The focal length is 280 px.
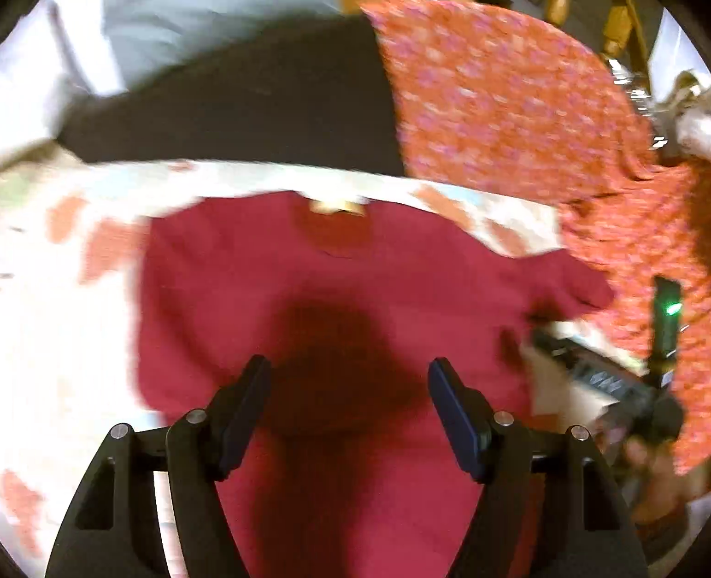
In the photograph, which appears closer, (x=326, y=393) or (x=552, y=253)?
(x=326, y=393)

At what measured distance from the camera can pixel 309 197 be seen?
0.33m

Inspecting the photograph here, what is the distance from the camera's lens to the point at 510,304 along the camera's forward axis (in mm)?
310

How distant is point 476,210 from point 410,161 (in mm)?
138

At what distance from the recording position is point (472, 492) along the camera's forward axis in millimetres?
175

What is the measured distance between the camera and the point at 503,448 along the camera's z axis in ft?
0.20

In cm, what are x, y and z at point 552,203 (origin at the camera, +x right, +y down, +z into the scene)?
(47.4, -20.6, 54.3)

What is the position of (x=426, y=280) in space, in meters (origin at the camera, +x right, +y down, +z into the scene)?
(0.075, -0.009, 0.297)

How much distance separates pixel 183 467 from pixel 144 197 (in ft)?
1.13

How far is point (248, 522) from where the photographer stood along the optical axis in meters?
0.14

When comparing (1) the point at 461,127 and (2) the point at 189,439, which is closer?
(2) the point at 189,439

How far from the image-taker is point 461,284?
0.31m

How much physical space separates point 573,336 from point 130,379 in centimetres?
56.1

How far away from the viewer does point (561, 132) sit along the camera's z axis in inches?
14.90

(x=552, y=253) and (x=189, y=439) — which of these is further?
(x=552, y=253)

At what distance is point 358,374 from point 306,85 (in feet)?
1.20

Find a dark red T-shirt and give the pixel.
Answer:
(352, 287)

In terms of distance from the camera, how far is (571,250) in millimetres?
465

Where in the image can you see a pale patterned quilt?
[53, 315]
